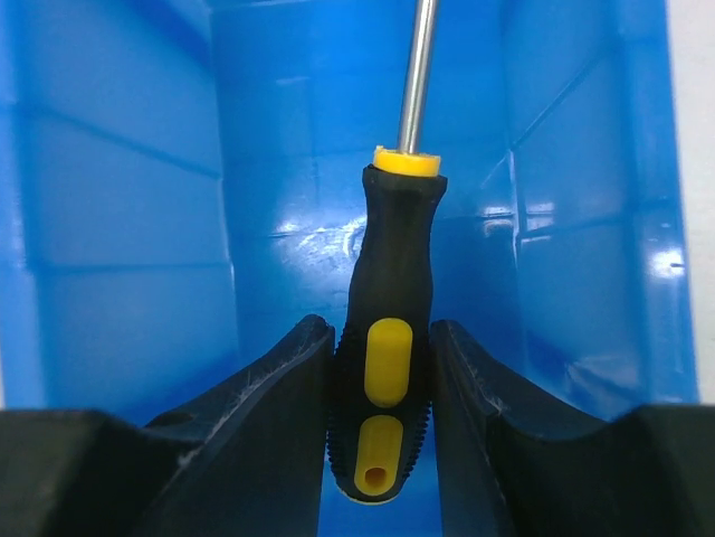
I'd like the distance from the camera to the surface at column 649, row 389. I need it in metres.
0.102 m
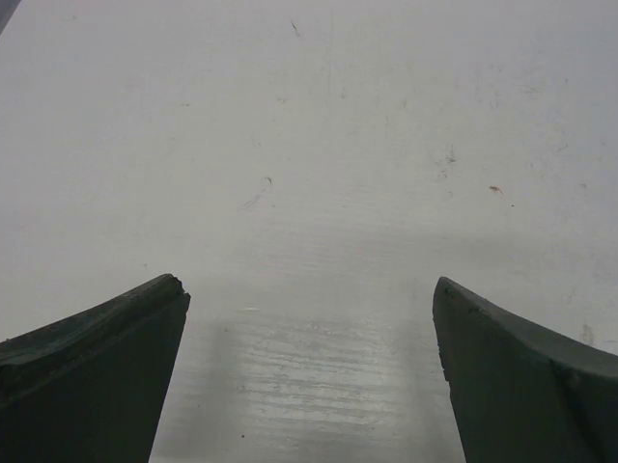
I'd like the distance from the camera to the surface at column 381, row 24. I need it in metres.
0.267 m
